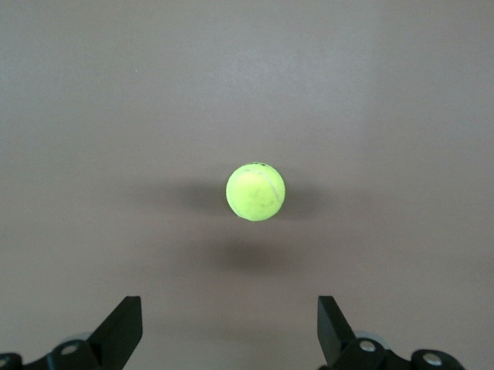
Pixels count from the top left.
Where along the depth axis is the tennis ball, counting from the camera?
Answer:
12.3 inches
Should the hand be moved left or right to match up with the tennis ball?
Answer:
right
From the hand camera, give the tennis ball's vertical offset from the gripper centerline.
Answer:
up by 2.1 inches
